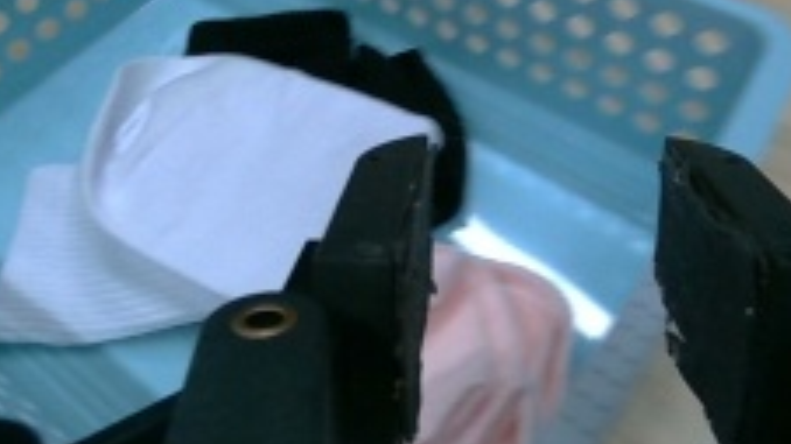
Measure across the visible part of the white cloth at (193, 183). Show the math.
True size ≈ 12.8 cm
Edges: (22, 340), (309, 79)
Apparent size = sqrt((309 - 22)^2 + (340 - 79)^2) = 388 px
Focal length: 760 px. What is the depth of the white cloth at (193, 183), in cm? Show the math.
Distance = focal length * true size / apparent size = 760 * 12.8 / 388 = 25.1 cm
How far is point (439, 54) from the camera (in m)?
0.32
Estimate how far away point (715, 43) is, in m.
0.23
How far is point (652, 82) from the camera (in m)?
0.26
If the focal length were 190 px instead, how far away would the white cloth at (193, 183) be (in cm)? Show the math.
Distance = focal length * true size / apparent size = 190 * 12.8 / 388 = 6.3 cm
